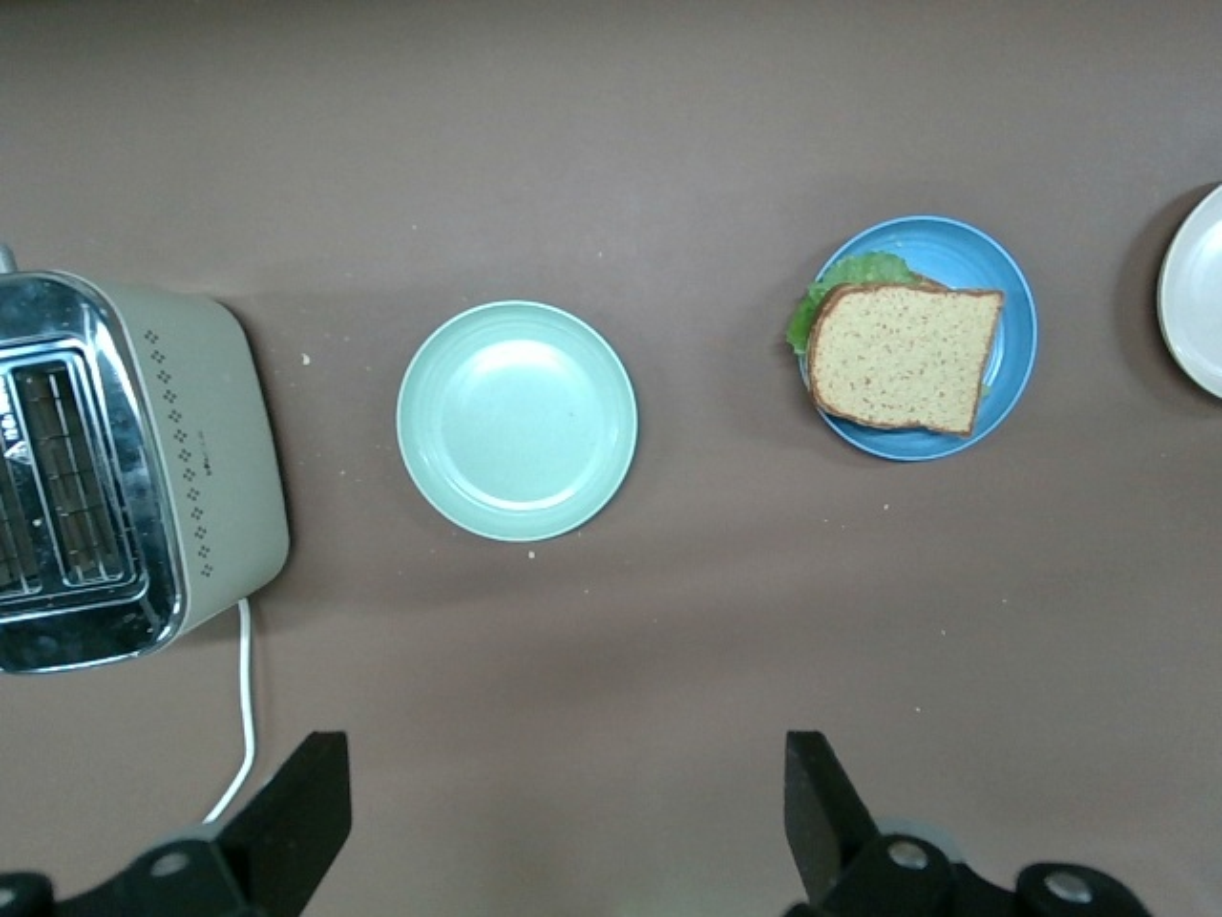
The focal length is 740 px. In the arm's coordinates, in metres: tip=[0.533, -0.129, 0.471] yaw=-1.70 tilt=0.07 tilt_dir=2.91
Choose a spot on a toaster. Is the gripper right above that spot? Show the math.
Toaster: pixel (142, 497)
Where the gripper would land: (609, 452)
Error right in the image ≈ -0.289 m
Error up in the image ≈ 0.002 m
Image right, in the arm's axes = (cos(yaw), sin(yaw)) = (cos(-1.70), sin(-1.70)) = (-0.129, -0.992)
Image up, in the arm's axes = (-sin(yaw), cos(yaw)) = (0.992, -0.129)
Move = error right × image right + error up × image up = -0.289 × (-0.129, -0.992) + 0.002 × (0.992, -0.129) = (0.039, 0.286) m
Goal = tip + move = (0.533, -0.129) + (0.039, 0.286) = (0.572, 0.157) m
Length of the move = √(0.039² + 0.286²) = 0.289 m
Lined up (within 0.02 m)? 0.289 ≥ 0.02, so no
